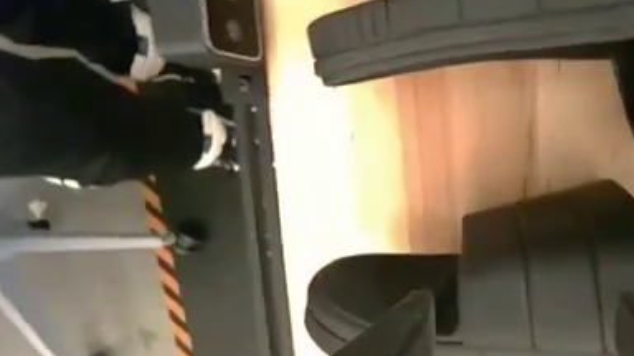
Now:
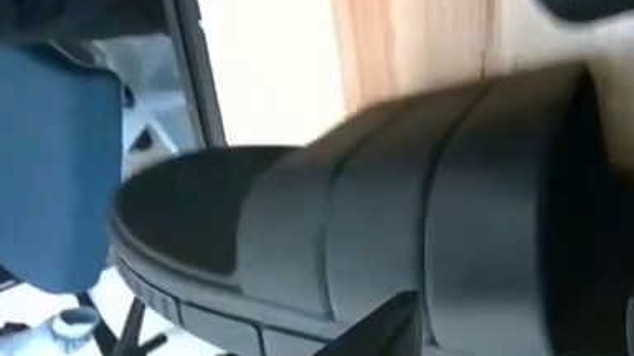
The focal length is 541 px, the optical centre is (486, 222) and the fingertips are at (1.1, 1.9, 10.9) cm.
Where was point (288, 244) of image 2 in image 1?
[504, 306]
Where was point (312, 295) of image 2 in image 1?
[522, 342]
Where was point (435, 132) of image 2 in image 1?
[571, 229]
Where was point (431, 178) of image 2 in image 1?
[594, 254]
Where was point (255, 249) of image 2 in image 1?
[479, 313]
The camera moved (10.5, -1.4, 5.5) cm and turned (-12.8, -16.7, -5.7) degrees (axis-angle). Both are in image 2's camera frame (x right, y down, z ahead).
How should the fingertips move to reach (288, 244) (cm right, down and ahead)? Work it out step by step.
In image 1: (504, 306)
Lens distortion: small
Without the rotation = (504, 306) rotated by (12.8, 16.7, 5.7) degrees = (665, 195)
Parallax in x = 665 - 288 = 377 px
Pixels from centre = 665 - 486 = 179 px
Depth = (focal length · move right - pixels from centre · move ahead) / parallax = (541 · 10.5 - 179 · 5.5) / 377 = (5680.5 - 984.5) / 377 = 4696 / 377 = 12.5 cm
Right of the camera = (x - centre x) · depth / focal length = (288 - 486) · 12.5 / 541 = -4.6 cm
Down from the camera = (y - centre y) · depth / focal length = (244 - 222) · 12.5 / 541 = 0.5 cm
Offset = (right, down, depth) - fingertips = (-4.6, 0.5, 12.5) - (1.1, 1.9, 10.9) = (-5.7, -1.4, 1.6) cm
Would closing now pinch that exact spot? no
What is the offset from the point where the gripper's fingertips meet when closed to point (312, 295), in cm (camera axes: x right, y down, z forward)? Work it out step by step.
In image 1: (522, 342)
Lens distortion: small
Without the rotation = (522, 342) rotated by (12.8, 16.7, 5.7) degrees = (679, 233)
Parallax in x = 679 - 312 = 367 px
Pixels from centre = 679 - 486 = 193 px
Depth = (focal length · move right - pixels from centre · move ahead) / parallax = (541 · 10.5 - 193 · 5.5) / 367 = (5680.5 - 1061.5) / 367 = 4619 / 367 = 12.6 cm
Right of the camera = (x - centre x) · depth / focal length = (312 - 486) · 12.6 / 541 = -4.1 cm
Down from the camera = (y - centre y) · depth / focal length = (295 - 222) · 12.6 / 541 = 1.7 cm
Offset = (right, down, depth) - fingertips = (-4.1, 1.7, 12.6) - (1.1, 1.9, 10.9) = (-5.2, -0.2, 1.7) cm
Would closing now pinch that exact spot? no
